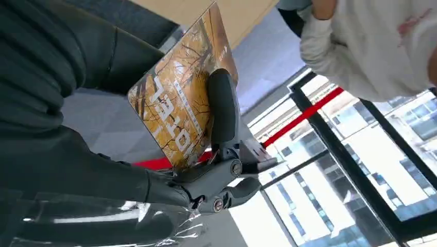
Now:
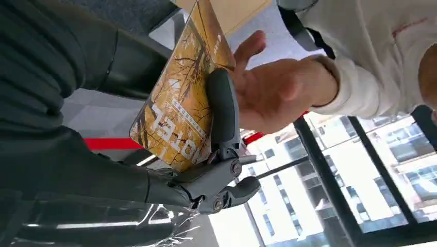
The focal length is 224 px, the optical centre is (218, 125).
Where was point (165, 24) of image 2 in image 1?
[165, 42]
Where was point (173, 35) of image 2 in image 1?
hidden
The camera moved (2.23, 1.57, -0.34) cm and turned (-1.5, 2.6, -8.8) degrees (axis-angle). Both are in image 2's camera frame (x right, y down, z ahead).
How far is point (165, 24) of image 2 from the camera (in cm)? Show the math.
Same point in image 1: (165, 42)
Lens distortion: small
With the camera's turn undone = (165, 42) rotated by (1.5, -2.6, 8.8) degrees = (168, 26)
Disparity in x = 168 - 165 = 3 px, too small to triangulate
Estimated depth ≈ 142.1 cm
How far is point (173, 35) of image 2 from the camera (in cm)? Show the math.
Same point in image 1: hidden, so can't triangulate
Estimated depth ≈ 154.1 cm
